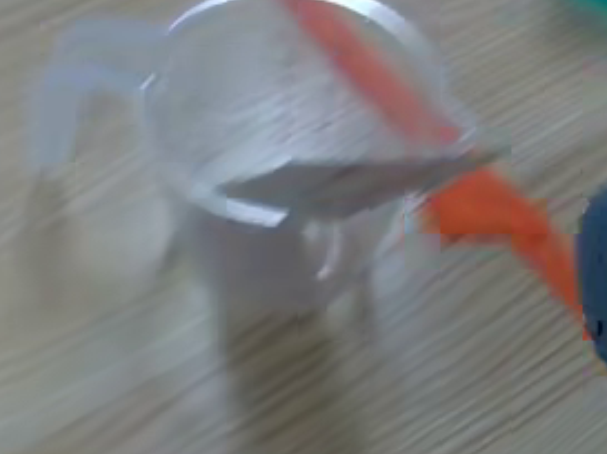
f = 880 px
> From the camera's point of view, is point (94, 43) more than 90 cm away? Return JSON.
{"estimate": false}
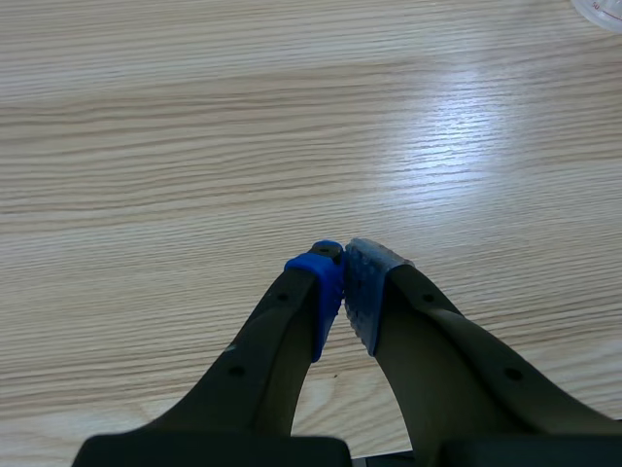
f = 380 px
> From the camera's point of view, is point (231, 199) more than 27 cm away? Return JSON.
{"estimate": false}
